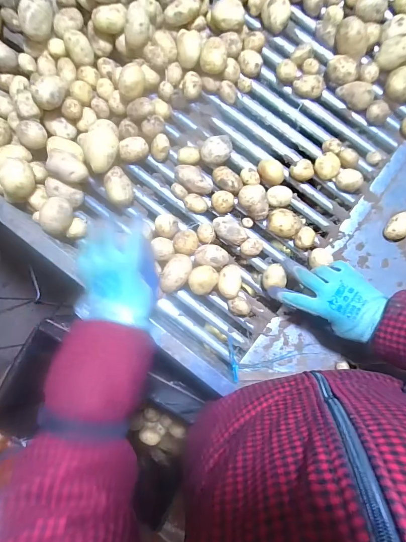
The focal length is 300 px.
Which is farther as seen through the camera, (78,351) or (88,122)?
(88,122)

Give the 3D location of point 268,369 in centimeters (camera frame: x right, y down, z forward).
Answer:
(10.8, 16.3, 50.2)

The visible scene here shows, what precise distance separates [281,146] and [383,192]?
189 mm

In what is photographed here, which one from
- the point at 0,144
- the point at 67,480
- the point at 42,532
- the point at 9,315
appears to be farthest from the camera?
the point at 9,315

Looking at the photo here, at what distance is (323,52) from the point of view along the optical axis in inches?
20.92

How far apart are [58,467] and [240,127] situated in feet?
1.77

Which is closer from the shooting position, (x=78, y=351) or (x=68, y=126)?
(x=78, y=351)

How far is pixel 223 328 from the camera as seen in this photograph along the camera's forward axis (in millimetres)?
513

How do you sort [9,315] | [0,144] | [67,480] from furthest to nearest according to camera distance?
[9,315] > [0,144] > [67,480]

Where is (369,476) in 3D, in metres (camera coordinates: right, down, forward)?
(0.096, 0.119, 0.175)

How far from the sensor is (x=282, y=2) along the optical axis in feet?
1.62

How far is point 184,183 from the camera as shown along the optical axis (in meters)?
0.49

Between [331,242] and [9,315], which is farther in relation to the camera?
[9,315]

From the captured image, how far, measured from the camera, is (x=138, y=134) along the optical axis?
515 mm

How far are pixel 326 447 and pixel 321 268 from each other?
0.955 ft

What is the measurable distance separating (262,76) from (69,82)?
0.33m

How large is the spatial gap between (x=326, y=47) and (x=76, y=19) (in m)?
0.42

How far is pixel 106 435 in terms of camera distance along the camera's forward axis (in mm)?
314

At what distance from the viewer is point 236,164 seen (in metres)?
0.52

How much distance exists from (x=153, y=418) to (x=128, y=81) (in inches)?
28.39

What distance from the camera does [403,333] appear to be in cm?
35.2

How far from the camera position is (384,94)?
51.5 cm

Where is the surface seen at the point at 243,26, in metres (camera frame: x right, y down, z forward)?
(0.068, -0.409, 0.509)
